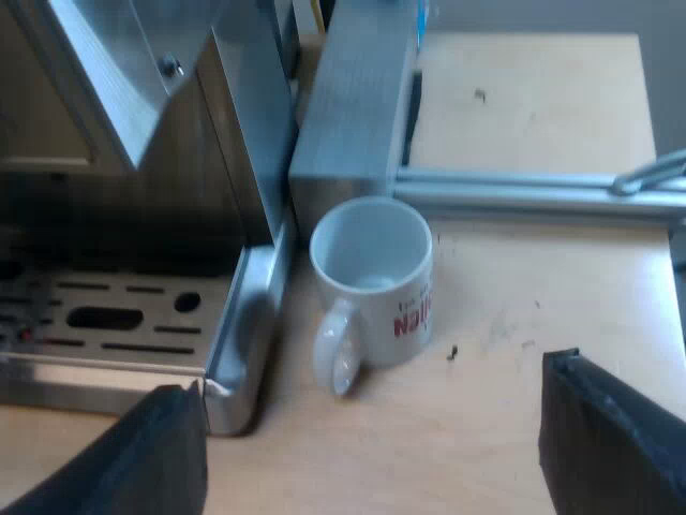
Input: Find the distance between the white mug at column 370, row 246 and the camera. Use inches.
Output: I'd estimate 18.9 inches.
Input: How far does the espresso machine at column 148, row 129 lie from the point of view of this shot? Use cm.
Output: Looks like 30.3 centimeters.
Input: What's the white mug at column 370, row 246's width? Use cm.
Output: Something like 7.4 centimeters.
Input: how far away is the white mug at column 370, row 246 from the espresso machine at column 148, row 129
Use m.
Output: Somewhere around 0.213 meters.
